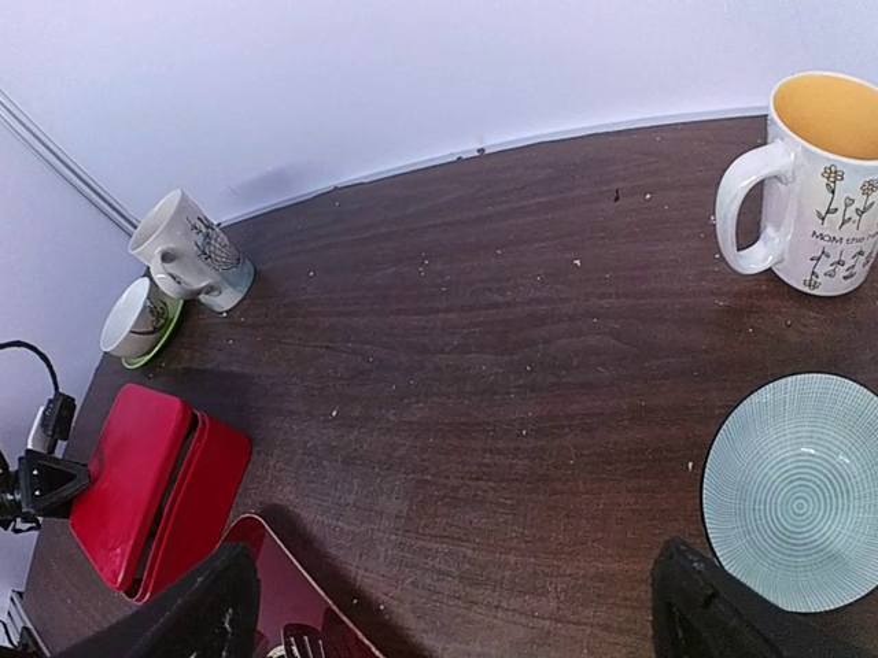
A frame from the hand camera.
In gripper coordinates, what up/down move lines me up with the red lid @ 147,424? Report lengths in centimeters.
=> down: 13.9 cm
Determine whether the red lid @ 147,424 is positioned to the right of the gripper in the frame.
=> no
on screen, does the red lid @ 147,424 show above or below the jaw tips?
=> above
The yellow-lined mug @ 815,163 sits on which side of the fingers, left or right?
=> right
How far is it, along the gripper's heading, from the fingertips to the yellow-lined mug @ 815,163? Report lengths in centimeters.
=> 12.5 cm
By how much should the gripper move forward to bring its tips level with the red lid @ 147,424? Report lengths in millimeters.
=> 229 mm
